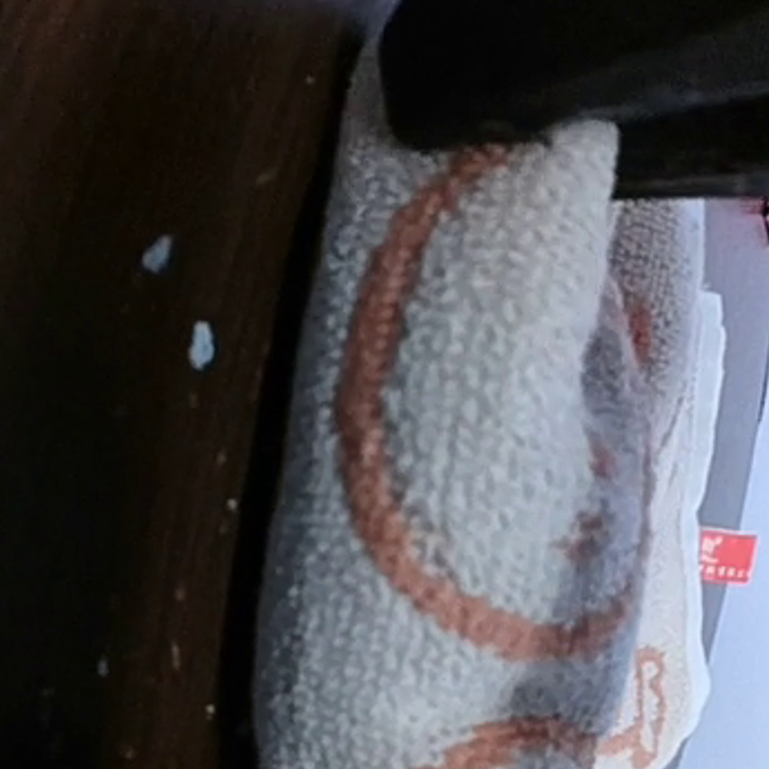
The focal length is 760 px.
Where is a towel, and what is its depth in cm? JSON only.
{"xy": [462, 544], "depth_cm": 6.0}
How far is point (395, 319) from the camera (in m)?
0.062
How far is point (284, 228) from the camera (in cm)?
7.6
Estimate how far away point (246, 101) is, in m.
0.068
